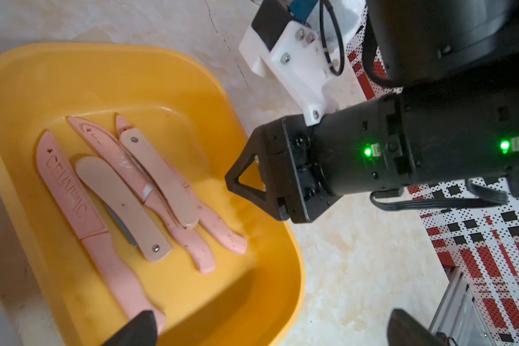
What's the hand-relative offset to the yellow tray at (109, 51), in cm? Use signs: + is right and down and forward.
-12, -9, +14
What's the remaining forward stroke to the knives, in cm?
12
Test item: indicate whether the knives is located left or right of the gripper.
left
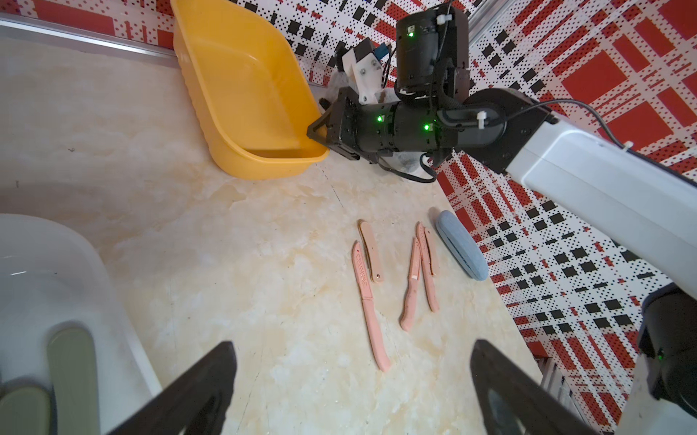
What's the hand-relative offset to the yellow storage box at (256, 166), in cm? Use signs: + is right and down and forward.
-11, +0, +22
